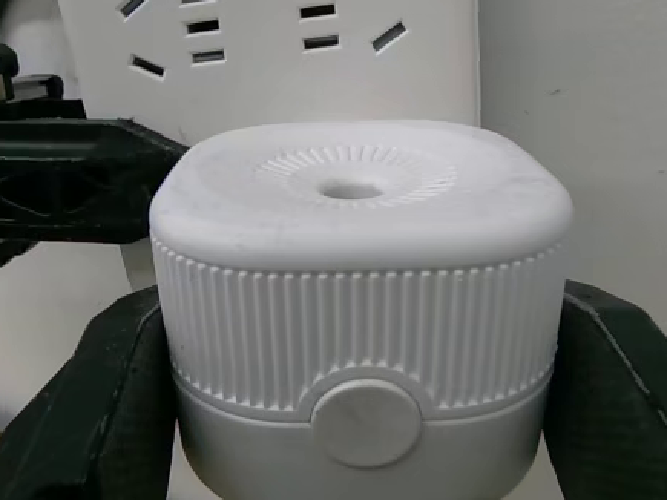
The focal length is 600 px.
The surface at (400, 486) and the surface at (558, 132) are 4.3 inches apart.
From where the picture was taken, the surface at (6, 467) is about 2.3 inches away.
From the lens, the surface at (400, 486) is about 3.0 inches away.
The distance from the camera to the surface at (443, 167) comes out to 3.5 inches.
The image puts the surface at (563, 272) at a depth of 3.0 inches.
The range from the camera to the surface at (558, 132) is 6.0 inches.
